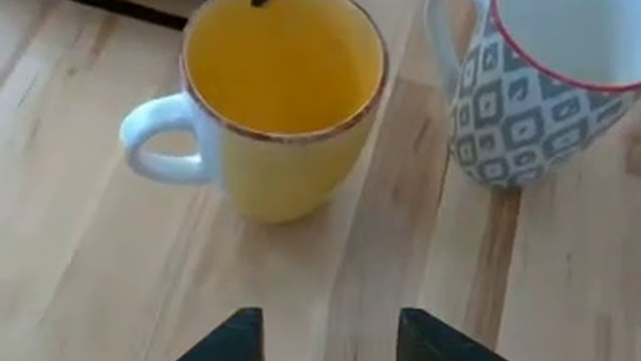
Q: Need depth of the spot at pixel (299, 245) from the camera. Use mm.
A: 323 mm.
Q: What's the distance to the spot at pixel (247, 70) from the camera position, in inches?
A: 12 in.
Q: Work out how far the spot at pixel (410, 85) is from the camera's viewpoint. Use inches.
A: 15 in.
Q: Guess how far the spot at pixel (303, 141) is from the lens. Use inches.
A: 9 in.
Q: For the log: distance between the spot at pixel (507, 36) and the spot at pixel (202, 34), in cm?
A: 13 cm.
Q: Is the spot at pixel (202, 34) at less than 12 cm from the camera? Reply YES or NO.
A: NO.
